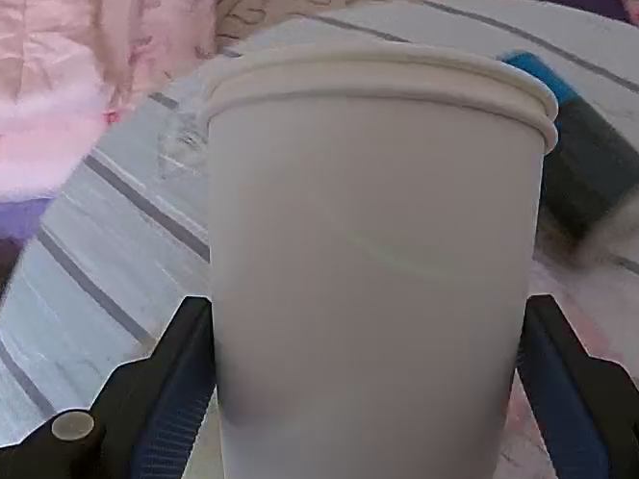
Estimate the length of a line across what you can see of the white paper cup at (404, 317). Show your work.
True span: about 5.5 cm
Opposite edges: (213, 306), (520, 325)
Apparent span = sqrt((520 - 213)^2 + (325 - 306)^2) = 308 px
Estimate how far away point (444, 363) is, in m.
0.092
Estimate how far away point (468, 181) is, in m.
0.093
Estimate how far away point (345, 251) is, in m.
0.091
